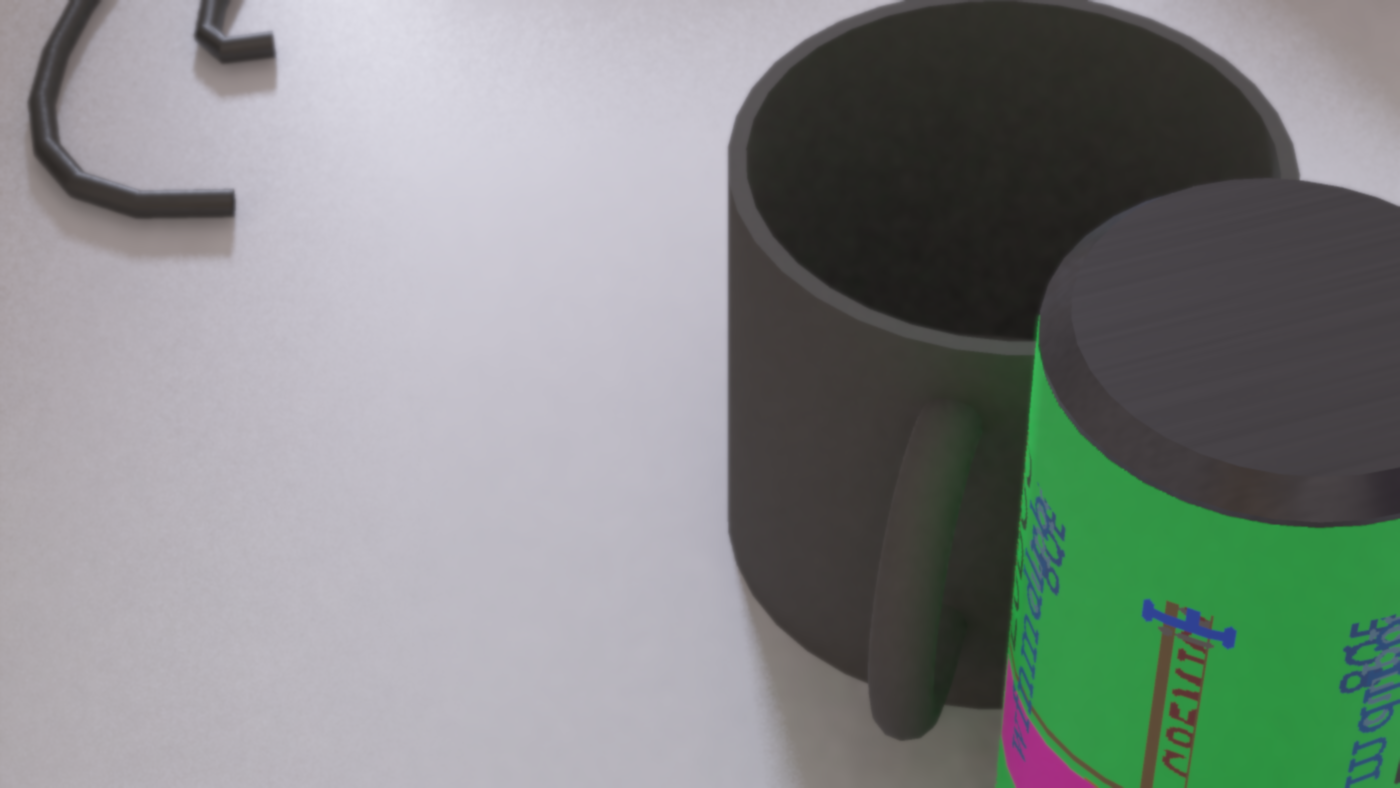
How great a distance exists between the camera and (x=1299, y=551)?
39.8 cm

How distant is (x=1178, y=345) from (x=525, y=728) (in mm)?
158

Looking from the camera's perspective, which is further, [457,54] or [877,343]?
[457,54]

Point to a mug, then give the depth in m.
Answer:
(951, 234), 0.570 m

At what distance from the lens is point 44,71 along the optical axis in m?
0.64

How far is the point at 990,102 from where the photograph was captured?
1.804ft

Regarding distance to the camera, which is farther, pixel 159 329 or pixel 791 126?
pixel 159 329

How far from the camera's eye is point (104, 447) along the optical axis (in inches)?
22.57

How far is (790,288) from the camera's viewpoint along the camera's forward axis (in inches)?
19.12

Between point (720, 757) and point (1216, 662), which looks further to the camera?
point (720, 757)

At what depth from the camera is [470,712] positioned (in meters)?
0.53

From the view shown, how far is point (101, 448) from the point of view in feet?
1.88

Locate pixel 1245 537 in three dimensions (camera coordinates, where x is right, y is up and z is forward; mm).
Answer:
(68, -18, 398)

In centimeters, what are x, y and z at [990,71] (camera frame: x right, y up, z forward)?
(5.0, 5.5, 54.5)

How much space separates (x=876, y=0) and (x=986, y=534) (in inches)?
7.90

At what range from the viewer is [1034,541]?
43.4 cm

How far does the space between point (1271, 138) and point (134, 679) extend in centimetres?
20.8

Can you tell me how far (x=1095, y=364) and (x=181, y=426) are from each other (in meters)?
0.22
